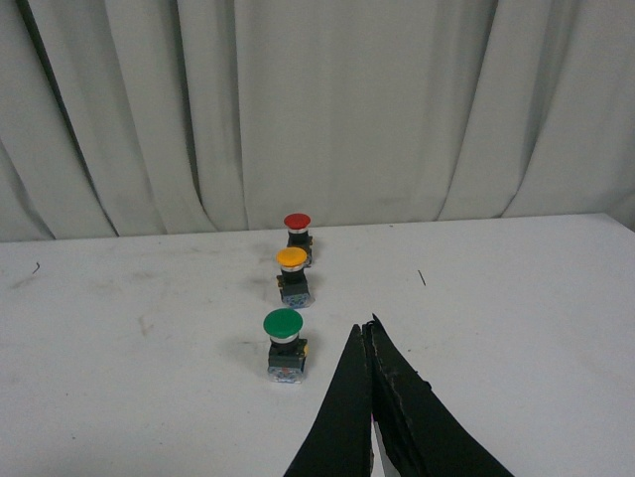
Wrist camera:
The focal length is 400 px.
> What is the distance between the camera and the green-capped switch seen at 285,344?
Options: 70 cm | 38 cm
38 cm
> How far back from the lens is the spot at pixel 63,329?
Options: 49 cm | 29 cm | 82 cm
49 cm
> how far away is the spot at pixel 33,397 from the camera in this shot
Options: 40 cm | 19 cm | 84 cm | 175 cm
40 cm
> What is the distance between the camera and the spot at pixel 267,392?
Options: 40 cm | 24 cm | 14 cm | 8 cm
40 cm
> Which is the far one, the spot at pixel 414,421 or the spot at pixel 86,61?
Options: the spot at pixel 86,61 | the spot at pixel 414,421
the spot at pixel 86,61
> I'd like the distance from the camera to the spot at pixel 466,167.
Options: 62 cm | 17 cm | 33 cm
62 cm
